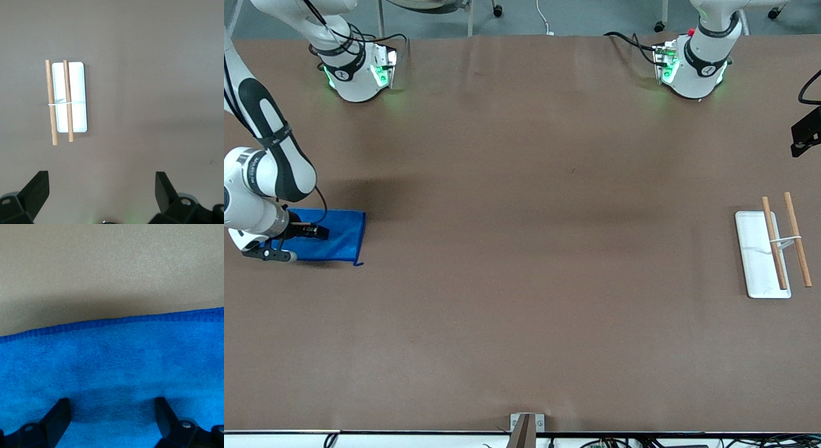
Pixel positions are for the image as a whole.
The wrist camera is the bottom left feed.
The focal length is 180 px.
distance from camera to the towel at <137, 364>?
approximately 13.6 cm
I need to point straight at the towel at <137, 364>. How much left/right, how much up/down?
2.0 cm to the right, 4.2 cm up
